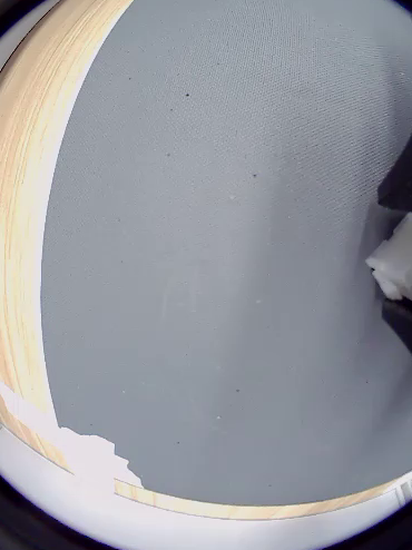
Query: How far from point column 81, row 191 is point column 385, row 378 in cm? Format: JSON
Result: {"estimate_cm": 12.7}
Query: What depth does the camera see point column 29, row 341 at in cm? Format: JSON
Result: {"estimate_cm": 10.9}
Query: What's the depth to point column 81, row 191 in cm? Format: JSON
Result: {"estimate_cm": 9.2}
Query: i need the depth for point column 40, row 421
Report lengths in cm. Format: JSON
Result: {"estimate_cm": 12.3}
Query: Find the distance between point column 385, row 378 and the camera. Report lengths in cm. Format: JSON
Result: {"estimate_cm": 9.1}
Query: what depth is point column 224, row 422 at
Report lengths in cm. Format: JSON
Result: {"estimate_cm": 10.3}
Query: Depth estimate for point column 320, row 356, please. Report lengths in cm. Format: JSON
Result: {"estimate_cm": 9.2}
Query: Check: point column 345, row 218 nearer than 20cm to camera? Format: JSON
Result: {"estimate": true}
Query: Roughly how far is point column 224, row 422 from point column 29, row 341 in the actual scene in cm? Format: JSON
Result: {"estimate_cm": 8.7}
